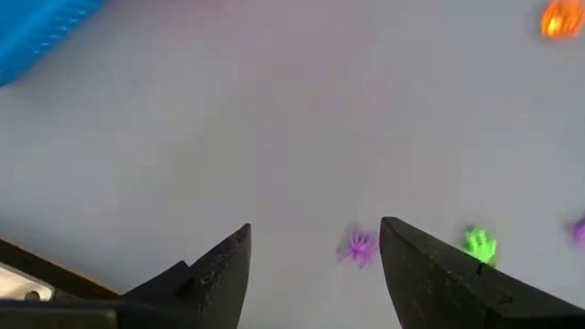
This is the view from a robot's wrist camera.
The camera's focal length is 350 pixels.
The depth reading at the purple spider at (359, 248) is 0.253 m.
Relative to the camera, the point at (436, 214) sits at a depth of 0.254 m.
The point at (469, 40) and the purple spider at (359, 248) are 0.157 m apart.
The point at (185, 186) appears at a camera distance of 0.229 m.
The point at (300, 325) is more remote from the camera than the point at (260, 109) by 0.037 m.
